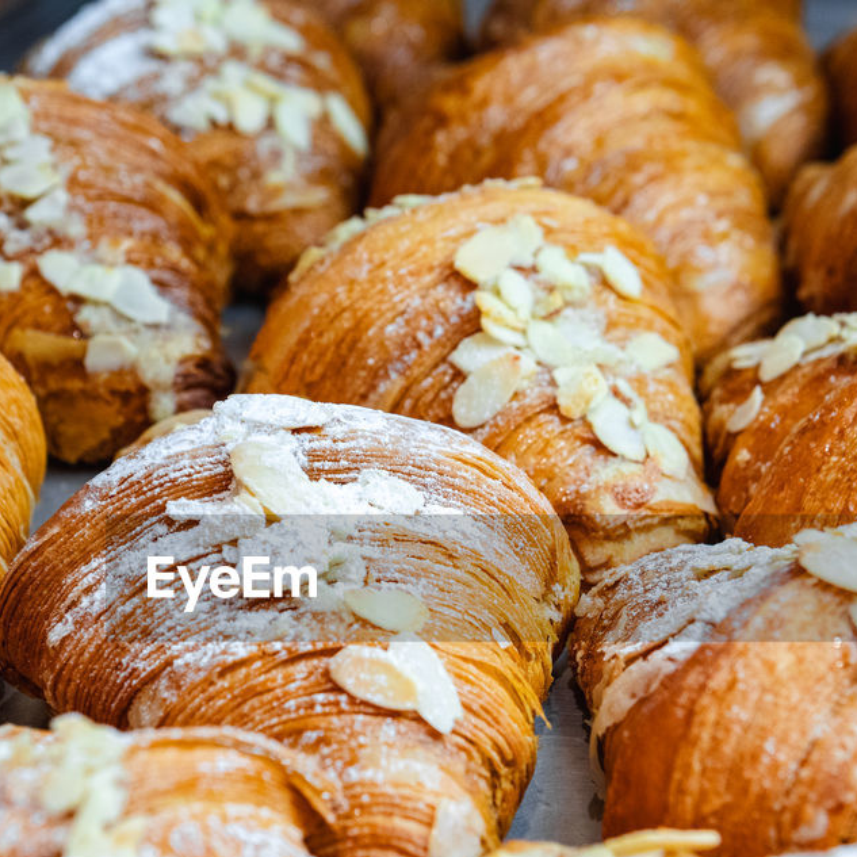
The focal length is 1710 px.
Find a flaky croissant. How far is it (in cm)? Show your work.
Pixel: (321, 641)
Endpoints: (72, 500), (534, 745)
Span in the image = sqrt((534 - 72)**2 + (745 - 500)**2) = 523 px
Real span ~ 9.0 cm
Distance from the camera = focal length * real span / span in the image = 1710 * 9.0 / 523 = 29.4 cm
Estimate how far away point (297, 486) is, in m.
0.298
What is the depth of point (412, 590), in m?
0.292
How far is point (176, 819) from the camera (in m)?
0.246
